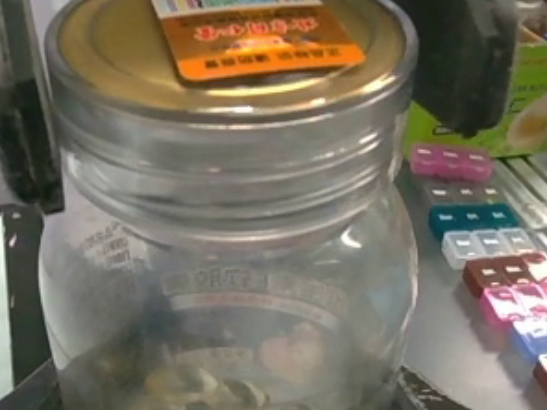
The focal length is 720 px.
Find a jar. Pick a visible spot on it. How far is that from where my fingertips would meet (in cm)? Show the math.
Where the fingertips would meet: pixel (230, 339), depth ~ 14.9 cm
Jar: pixel (230, 255), depth ~ 8.2 cm
Forward = object depth - fingertip depth = 8.2 - 14.9 = -6.7 cm
Right of the fingertips ~ 0.1 cm
Down from the fingertips ~ -1.7 cm
Distance = sqrt(forward**2 + right**2 + down**2) = sqrt((-6.7)**2 + 0.1**2 + (-1.7)**2) = 6.9 cm
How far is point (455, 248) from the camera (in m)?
0.738
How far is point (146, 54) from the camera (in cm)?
7.8
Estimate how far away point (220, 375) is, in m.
0.088
